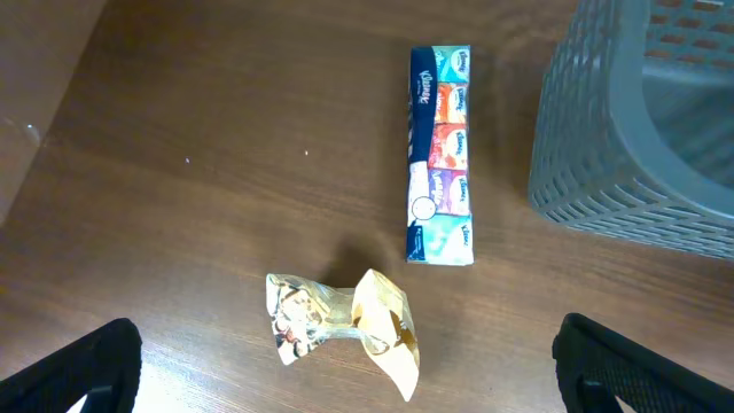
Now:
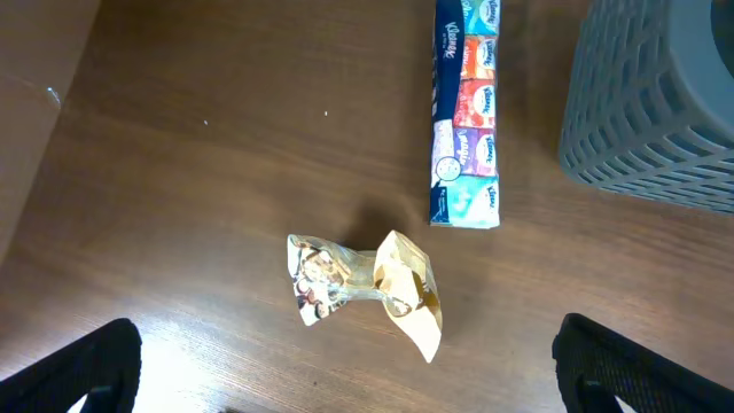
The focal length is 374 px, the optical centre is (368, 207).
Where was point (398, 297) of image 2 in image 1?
[376, 335]
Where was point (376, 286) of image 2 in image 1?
[354, 324]
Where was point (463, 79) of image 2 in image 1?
[437, 123]
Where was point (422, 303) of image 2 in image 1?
[400, 340]
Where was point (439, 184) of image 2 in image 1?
[415, 223]
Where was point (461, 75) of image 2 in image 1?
[435, 119]
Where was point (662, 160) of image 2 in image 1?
[616, 204]
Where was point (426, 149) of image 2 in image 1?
[402, 188]
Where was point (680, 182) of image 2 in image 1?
[636, 224]
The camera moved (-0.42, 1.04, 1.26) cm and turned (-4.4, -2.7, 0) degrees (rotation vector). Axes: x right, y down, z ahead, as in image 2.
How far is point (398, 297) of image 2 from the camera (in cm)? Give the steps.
Match in image 1: (376, 335)
Lens distortion: small
Corrected for the turn = (376, 335) rotated by (4.4, 2.7, 0) degrees = (393, 304)
Disparity in y = 304 - 297 = 7 px, too small to triangulate
Depth by eye ~ 37.1 cm
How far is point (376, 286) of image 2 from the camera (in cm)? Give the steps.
Match in image 1: (354, 324)
Lens distortion: small
Corrected for the turn = (354, 324) rotated by (4.4, 2.7, 0) degrees = (372, 293)
Disparity in y = 293 - 286 = 7 px, too small to triangulate
Depth by eye ~ 38.3 cm
